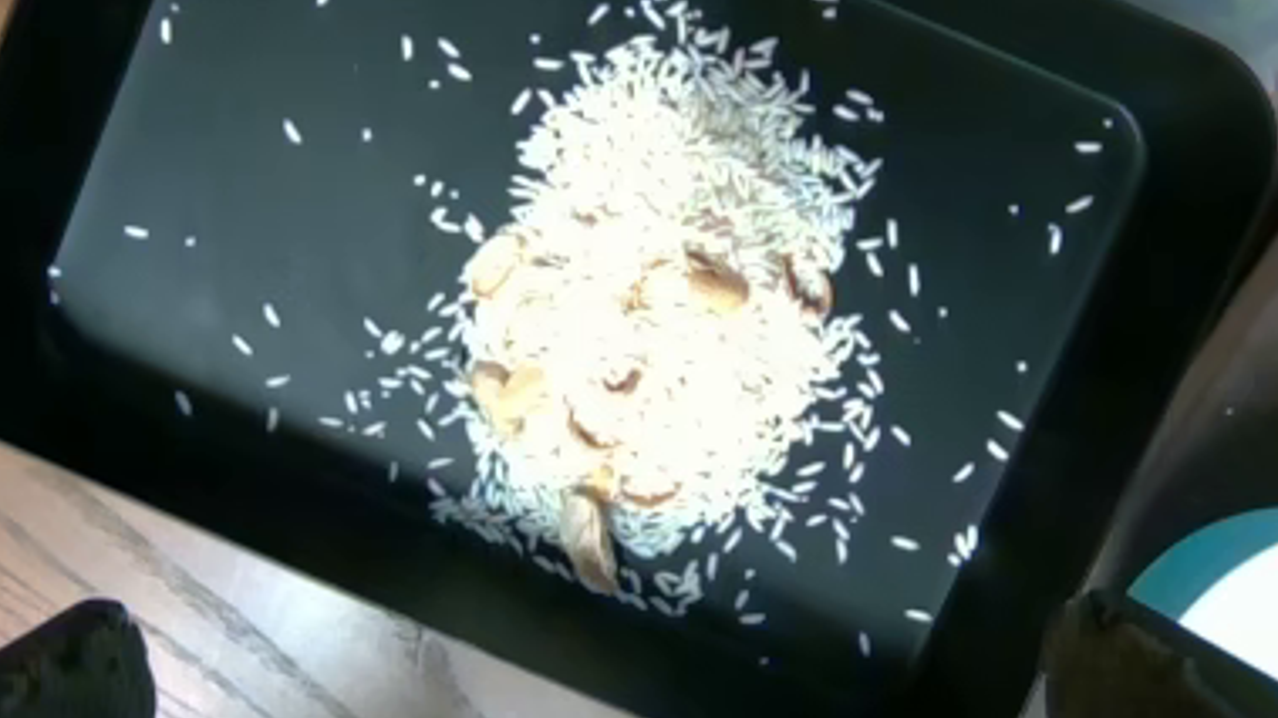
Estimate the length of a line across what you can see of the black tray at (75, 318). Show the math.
Actual span ≈ 27.4 cm
Edges: (18, 3), (1131, 464)
Span in the image = √((1131 − 18)² + (464 − 3)²) = 1205 px
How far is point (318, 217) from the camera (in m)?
0.283
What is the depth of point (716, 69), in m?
0.275
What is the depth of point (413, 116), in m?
0.280
